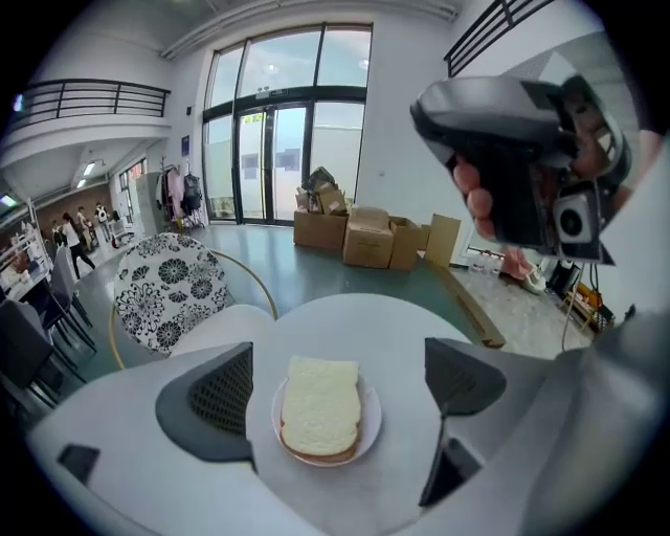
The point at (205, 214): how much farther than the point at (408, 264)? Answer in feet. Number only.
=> 4
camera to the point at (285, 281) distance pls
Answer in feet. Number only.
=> 5
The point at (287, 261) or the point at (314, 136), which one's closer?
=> point at (287, 261)
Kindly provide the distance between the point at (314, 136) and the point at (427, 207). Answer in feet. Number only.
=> 8
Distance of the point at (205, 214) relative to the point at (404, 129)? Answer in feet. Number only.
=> 15
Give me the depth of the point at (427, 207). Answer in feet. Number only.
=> 8
